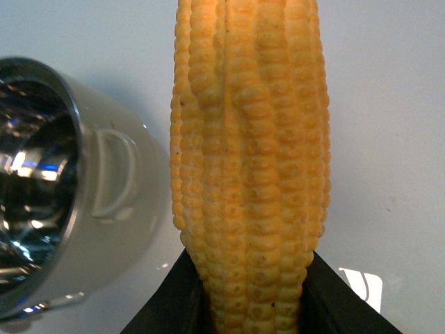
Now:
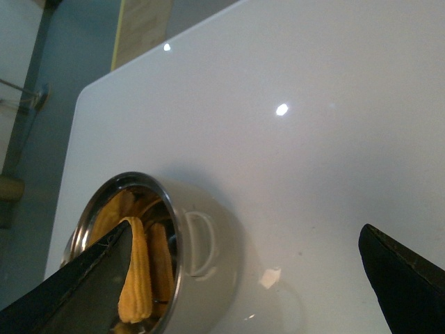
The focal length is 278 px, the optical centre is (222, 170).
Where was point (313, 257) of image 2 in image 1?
hidden
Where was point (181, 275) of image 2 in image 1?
[77, 212]
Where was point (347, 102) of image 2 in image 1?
[325, 39]
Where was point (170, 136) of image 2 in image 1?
[95, 35]
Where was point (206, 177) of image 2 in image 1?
[136, 97]
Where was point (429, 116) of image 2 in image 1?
[409, 75]
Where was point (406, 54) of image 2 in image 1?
out of view
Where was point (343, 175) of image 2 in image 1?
hidden
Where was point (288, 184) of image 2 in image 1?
hidden
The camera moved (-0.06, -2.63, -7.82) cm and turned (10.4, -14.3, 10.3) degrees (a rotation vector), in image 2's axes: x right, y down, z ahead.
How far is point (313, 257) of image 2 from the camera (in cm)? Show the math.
Same point in image 1: hidden, so can't triangulate
Depth by eye: about 35.7 cm
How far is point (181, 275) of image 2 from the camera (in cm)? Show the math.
Same point in image 1: (77, 212)
Lens distortion: small
Without the rotation = (77, 212) rotated by (-10.4, 14.3, -10.3) degrees = (165, 278)
Parallax in x = 165 - 181 = -16 px
Pixels from centre = 165 - 222 = -57 px
Depth = (focal length * move right - pixels from centre * move ahead) / parallax = (278 * (-0.06) - (-57) * (-7.82)) / (-16) = (-16.68 - 445.74) / (-16) = -462.42 / (-16) = 28.9 cm
